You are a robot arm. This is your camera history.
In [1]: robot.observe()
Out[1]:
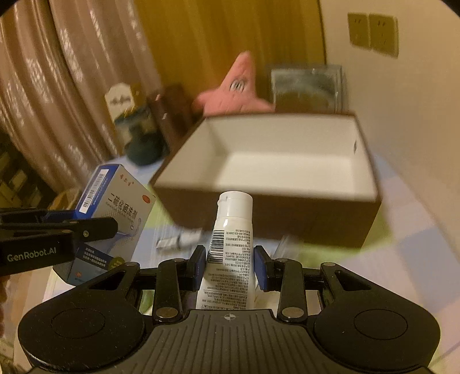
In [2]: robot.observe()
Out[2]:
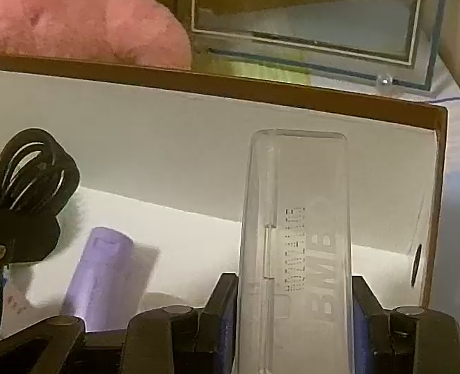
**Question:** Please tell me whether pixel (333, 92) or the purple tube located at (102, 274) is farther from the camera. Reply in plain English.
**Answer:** The more distant is the purple tube located at (102, 274).

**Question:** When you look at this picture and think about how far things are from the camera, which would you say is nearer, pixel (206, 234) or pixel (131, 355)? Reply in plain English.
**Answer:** It looks like pixel (131, 355) is nearer.

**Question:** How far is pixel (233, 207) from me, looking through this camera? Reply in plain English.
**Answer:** Approximately 31.3 cm.

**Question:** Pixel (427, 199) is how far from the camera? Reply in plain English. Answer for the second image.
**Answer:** It's 20.7 cm away.

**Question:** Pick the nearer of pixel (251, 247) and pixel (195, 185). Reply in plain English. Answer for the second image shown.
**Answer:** Pixel (251, 247) is closer.

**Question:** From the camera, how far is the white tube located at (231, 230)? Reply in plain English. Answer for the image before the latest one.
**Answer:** Roughly 13.8 cm from the viewpoint.

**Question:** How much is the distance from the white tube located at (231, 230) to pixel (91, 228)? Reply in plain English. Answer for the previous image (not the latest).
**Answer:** Straight line: 10.5 cm.

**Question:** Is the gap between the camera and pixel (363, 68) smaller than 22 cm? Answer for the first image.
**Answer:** No.

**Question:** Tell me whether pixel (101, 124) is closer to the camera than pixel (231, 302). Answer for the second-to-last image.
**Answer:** No.

